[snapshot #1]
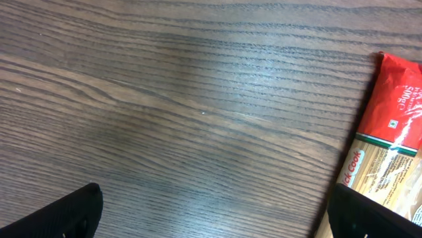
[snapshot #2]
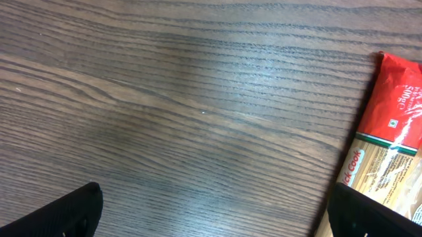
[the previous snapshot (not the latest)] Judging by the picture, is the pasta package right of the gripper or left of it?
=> Right.
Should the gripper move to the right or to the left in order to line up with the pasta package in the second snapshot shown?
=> Right.
